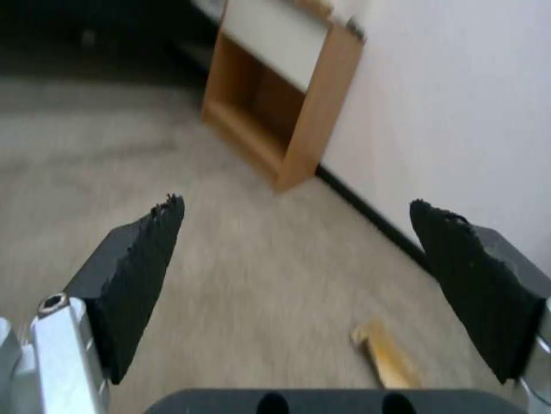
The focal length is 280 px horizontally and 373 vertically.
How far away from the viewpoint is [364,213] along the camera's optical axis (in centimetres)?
112.5

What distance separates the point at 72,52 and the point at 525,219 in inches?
63.71

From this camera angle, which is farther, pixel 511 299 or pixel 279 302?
pixel 279 302

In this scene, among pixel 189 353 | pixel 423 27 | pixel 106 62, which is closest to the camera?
pixel 189 353

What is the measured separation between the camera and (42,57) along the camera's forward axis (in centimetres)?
92.0

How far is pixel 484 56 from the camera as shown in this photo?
33.63 inches

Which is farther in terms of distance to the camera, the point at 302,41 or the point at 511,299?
the point at 302,41

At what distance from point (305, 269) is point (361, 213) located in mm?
475

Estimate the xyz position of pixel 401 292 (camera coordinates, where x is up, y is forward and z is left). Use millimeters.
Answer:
(-200, 891, -403)

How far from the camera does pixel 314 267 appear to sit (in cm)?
78.7

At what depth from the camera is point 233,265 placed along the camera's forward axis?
65.8 centimetres

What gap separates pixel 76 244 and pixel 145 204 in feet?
0.56

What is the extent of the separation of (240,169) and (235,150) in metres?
0.09

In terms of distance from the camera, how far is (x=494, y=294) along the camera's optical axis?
83 millimetres

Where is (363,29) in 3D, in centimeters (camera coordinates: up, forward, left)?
(49.8, 102.1, -32.1)

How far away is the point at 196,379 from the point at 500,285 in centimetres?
45.4

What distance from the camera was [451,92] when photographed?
0.91 m

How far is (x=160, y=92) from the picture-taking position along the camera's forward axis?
3.738 ft

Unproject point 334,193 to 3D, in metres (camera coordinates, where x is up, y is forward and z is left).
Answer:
(0.050, 1.183, -0.250)

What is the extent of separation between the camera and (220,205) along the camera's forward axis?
789 mm

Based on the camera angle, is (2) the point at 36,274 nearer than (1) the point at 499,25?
Yes

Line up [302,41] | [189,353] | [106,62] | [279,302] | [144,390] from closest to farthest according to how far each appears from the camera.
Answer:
[144,390], [189,353], [279,302], [302,41], [106,62]

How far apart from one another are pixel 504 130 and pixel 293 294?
30.12 inches
